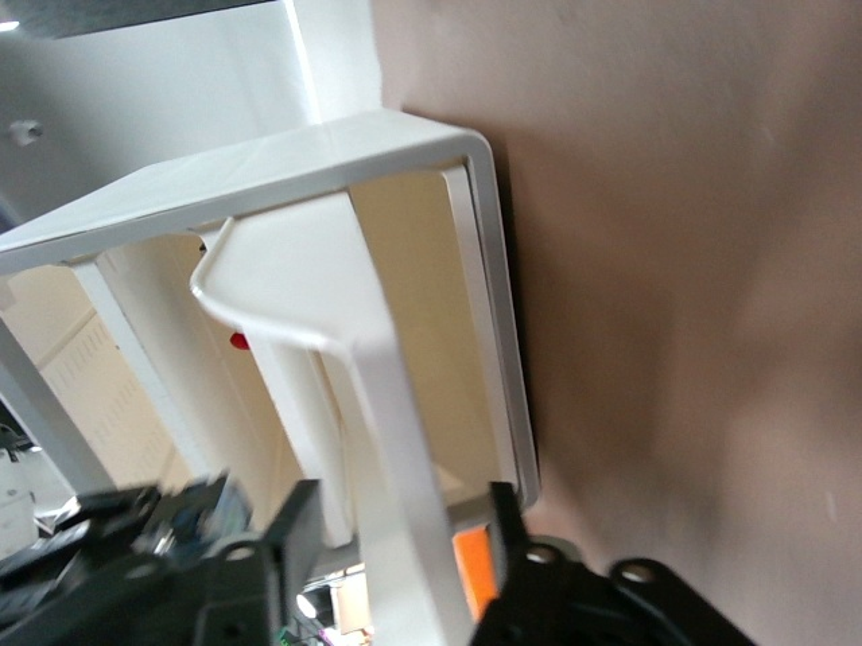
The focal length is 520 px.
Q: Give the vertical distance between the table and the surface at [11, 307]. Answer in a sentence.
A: The surface at [11, 307] is 28 cm above the table.
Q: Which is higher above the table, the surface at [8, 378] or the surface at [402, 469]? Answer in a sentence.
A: The one that's higher is the surface at [8, 378].
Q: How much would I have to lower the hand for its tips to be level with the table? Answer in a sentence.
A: The fingertips are 10 cm off the table.
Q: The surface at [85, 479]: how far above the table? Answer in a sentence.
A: Measured up from the table, the surface at [85, 479] is at 29 cm.
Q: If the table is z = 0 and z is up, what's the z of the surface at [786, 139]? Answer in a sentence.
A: Relative to the table, the height of the surface at [786, 139] is 0 cm.
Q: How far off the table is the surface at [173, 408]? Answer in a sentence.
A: Relative to the table, the height of the surface at [173, 408] is 22 cm.
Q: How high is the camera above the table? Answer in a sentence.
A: The camera is 9 cm above the table.
